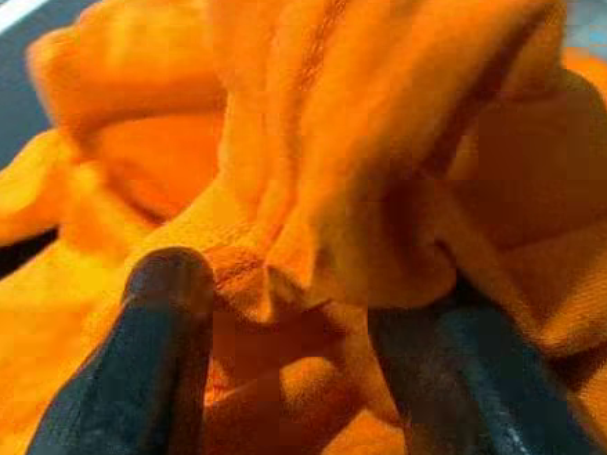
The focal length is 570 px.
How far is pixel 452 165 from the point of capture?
0.244 feet

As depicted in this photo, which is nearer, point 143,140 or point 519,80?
point 519,80

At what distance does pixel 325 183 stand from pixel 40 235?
0.171 metres

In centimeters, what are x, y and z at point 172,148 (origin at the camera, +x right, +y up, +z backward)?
(-3.7, 2.2, -15.5)

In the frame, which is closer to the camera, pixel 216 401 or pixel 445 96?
pixel 445 96

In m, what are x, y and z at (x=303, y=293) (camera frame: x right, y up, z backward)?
(0.000, -0.010, -0.087)

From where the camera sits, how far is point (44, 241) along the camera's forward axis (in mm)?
205

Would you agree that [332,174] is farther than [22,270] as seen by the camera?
No

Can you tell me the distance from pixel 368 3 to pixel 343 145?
1.6cm

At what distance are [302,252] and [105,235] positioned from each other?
10.2cm

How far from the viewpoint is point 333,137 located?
0.213 ft

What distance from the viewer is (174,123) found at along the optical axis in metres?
0.152

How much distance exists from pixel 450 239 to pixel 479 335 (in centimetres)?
1.2

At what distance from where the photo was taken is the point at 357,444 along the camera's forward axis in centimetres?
10.1

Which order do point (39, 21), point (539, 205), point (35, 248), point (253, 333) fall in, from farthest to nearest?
point (39, 21)
point (35, 248)
point (253, 333)
point (539, 205)

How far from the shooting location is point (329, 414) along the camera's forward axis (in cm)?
10.6

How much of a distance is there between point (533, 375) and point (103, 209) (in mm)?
133

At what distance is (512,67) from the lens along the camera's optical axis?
6.5 cm

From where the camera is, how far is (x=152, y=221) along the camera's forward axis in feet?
0.528

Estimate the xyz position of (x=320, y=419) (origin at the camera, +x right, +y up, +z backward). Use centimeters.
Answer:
(0.3, -3.7, -10.5)

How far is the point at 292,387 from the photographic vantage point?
106 mm

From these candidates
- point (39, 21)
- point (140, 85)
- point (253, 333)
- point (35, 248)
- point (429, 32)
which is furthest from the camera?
point (39, 21)

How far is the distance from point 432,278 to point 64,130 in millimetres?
133
